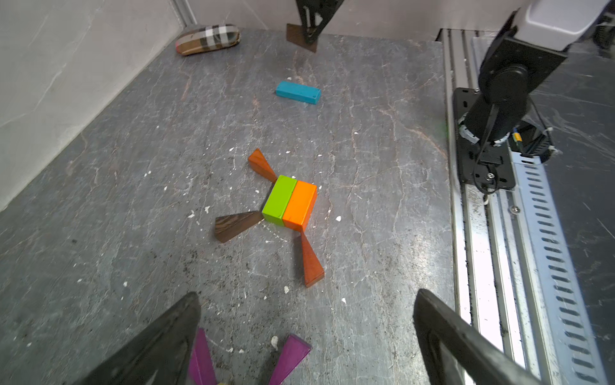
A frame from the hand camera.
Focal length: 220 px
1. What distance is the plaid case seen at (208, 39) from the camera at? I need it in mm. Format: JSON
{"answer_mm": 531}
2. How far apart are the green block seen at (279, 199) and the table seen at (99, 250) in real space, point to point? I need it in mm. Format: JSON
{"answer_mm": 274}
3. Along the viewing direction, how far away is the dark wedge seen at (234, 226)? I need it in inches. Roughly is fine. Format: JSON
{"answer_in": 11}
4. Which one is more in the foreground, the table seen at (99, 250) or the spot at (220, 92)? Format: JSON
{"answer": "table seen at (99, 250)"}
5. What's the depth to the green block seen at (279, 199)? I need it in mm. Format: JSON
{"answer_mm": 299}
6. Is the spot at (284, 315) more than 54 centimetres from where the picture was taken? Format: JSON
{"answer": false}
